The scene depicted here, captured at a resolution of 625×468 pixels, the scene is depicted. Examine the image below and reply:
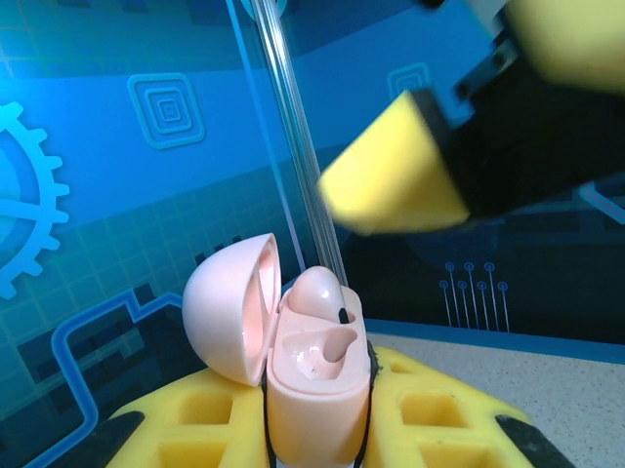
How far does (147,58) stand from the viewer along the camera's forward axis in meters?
0.58

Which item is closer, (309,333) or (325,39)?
(309,333)

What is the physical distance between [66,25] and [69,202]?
23.5 centimetres

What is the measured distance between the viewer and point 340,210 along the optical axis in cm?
12.9

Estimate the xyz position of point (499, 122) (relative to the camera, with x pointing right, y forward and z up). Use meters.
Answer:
(0.072, 0.146, 0.043)

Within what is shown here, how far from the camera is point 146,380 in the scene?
0.56 m

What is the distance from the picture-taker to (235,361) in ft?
0.22

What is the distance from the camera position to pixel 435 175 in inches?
5.80

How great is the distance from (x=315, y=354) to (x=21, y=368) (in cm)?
51.9

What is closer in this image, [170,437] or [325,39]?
[170,437]

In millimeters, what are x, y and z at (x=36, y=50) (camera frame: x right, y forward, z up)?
(-346, 472, 230)

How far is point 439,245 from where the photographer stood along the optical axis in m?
0.74

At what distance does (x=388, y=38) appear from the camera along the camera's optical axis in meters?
0.66

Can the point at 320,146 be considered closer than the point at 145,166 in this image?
No

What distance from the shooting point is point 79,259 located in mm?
500

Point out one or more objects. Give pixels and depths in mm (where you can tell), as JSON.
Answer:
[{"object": "pale pink earbud", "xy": [320, 292], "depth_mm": 93}, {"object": "open pink charging case", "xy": [314, 375]}]

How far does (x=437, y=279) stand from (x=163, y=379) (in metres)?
0.53

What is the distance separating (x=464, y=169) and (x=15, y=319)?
0.52 m
